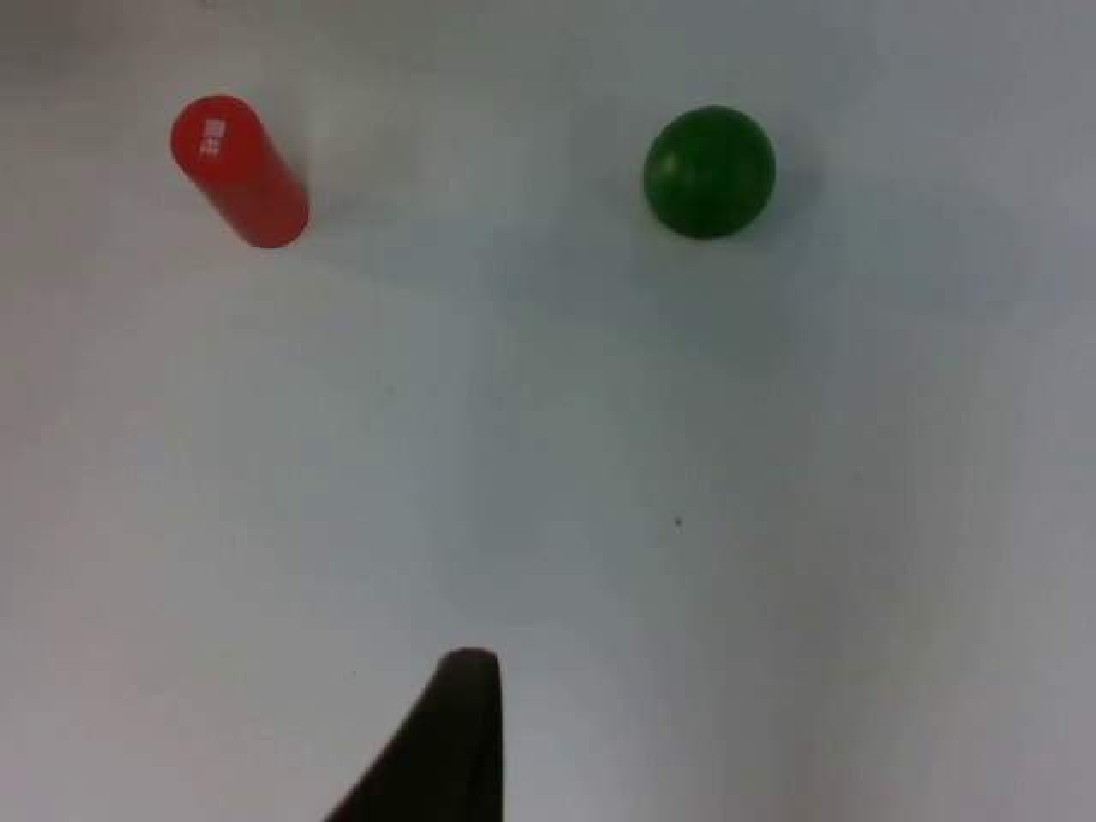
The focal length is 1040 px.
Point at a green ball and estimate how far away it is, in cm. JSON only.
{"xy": [708, 170], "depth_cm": 34.6}
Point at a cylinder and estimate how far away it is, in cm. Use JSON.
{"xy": [240, 170], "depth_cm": 32.9}
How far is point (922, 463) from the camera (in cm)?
36.0
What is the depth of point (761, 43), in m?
0.391
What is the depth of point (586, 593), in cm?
35.7
